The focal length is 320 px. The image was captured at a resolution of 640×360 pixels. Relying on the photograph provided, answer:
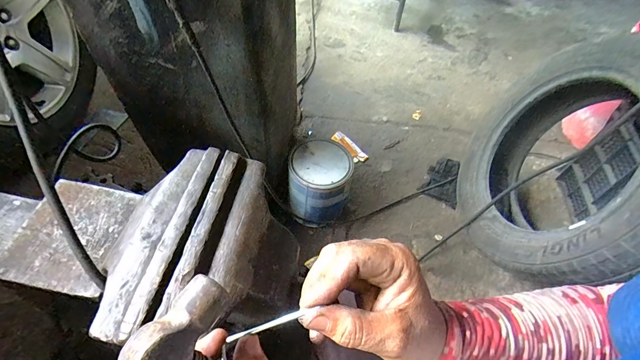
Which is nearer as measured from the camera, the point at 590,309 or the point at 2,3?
the point at 590,309

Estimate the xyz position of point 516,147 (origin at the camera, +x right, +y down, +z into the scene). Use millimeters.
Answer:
(551, -92, 903)

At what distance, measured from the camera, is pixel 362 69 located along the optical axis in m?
1.406

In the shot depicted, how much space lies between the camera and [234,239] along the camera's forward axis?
1.025 ft

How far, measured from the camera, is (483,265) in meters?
0.874

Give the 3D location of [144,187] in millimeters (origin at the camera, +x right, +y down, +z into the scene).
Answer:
(-594, 24, 1094)

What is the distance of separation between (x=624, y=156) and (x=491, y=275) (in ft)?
1.465

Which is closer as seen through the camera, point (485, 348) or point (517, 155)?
point (485, 348)

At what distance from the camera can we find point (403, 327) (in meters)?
0.212

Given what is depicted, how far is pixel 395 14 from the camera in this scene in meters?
1.629

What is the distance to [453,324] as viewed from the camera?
0.251m

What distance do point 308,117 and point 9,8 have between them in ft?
3.011

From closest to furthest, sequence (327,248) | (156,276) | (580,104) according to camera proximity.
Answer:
(327,248) < (156,276) < (580,104)

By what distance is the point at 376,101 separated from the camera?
1.265 m

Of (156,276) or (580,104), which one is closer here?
(156,276)

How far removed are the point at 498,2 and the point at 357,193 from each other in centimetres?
144.0

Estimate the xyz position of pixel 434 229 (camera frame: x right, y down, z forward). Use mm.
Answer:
(332, 142, 933)

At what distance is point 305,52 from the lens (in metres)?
1.469

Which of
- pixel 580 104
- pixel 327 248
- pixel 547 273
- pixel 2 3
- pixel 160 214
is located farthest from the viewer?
pixel 2 3

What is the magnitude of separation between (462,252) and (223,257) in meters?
0.780

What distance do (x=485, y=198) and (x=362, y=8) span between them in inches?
56.29

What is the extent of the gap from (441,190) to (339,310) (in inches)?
34.57

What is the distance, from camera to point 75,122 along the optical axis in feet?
3.666
